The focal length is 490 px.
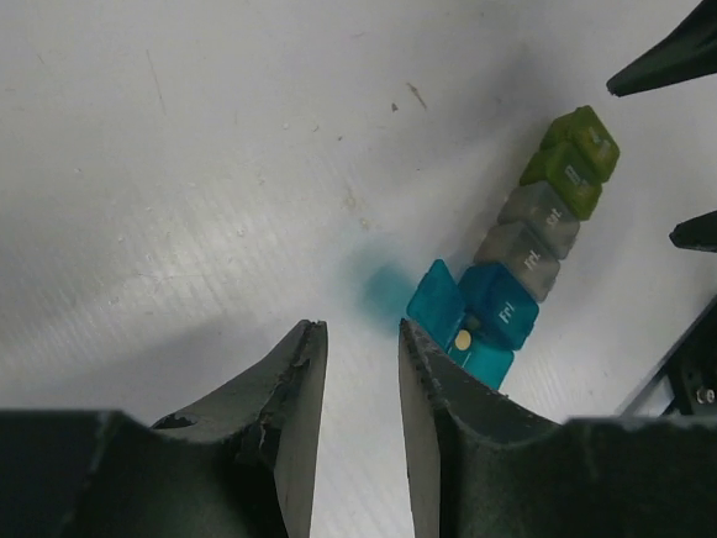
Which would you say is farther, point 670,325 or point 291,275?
point 670,325

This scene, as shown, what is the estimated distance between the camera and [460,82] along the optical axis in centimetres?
25.6

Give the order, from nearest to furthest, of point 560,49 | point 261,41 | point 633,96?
point 261,41 < point 560,49 < point 633,96

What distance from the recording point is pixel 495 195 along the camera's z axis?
10.45 inches

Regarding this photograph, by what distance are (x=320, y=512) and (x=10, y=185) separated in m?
0.171

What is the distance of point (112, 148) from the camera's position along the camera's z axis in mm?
172

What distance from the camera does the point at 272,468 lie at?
69mm

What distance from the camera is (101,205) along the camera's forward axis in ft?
0.556

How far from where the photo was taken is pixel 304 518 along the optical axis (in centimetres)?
10.2

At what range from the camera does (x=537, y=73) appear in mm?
286

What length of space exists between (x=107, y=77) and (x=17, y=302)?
0.274 feet

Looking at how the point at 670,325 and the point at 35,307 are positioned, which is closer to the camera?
the point at 35,307

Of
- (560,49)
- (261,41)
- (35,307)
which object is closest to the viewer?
(35,307)

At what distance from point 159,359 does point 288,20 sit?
0.490 ft

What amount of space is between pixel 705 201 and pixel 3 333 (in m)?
0.461

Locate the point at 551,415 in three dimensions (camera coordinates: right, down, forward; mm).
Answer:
(113, 86, 282)

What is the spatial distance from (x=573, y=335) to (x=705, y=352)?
15.1 centimetres

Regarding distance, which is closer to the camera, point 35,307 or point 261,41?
point 35,307

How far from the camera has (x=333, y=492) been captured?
0.688 feet

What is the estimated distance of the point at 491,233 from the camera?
0.257m

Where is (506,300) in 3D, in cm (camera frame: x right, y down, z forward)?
(7.2, 1.5, 23.4)

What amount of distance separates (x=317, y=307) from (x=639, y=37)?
1.034ft

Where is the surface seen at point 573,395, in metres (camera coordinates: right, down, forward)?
(0.131, 0.077, 0.293)
